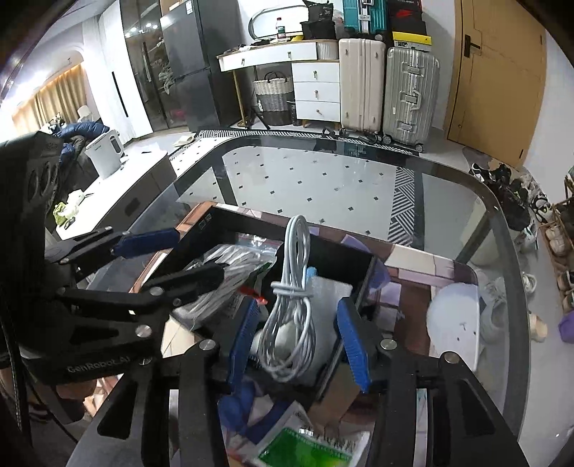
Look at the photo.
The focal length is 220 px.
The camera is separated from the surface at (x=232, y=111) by 1687 mm.
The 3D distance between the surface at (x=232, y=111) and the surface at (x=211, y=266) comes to 2085 mm.
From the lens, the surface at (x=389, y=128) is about 1241 mm away.
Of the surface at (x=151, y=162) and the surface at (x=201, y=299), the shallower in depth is the surface at (x=201, y=299).
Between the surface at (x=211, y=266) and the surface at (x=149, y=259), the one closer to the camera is the surface at (x=211, y=266).
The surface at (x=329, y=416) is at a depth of 147 mm.
